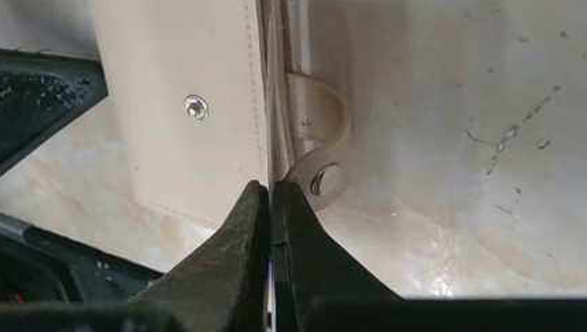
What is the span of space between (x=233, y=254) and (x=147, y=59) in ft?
0.378

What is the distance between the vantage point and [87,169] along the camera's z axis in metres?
0.292

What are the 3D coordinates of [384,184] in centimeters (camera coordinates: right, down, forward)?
(2.8, 0.5, 18.2)

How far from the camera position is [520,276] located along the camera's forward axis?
0.169 m

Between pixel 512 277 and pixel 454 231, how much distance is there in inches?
0.79

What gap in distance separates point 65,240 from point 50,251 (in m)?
0.018

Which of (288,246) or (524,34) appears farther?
(524,34)

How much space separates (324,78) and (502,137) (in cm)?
5.4

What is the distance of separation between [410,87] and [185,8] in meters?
0.070

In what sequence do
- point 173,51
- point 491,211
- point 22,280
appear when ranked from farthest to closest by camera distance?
point 22,280
point 173,51
point 491,211

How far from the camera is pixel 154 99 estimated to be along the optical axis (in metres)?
0.202

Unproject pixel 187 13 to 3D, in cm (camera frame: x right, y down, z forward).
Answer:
(-3.2, -4.6, 17.4)

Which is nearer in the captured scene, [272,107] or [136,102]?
[272,107]

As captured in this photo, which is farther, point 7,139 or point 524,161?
point 7,139

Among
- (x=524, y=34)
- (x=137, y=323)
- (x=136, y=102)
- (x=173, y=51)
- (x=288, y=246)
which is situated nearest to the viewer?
(x=137, y=323)

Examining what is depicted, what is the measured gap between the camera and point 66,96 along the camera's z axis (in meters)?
0.226

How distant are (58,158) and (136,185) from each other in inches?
3.74

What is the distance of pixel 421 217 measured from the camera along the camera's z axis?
180 millimetres

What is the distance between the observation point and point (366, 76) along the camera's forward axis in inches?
6.53

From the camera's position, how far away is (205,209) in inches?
8.56

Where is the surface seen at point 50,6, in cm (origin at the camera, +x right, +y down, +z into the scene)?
(-10.2, -6.7, 24.2)

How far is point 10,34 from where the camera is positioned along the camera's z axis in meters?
0.273

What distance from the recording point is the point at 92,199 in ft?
1.000
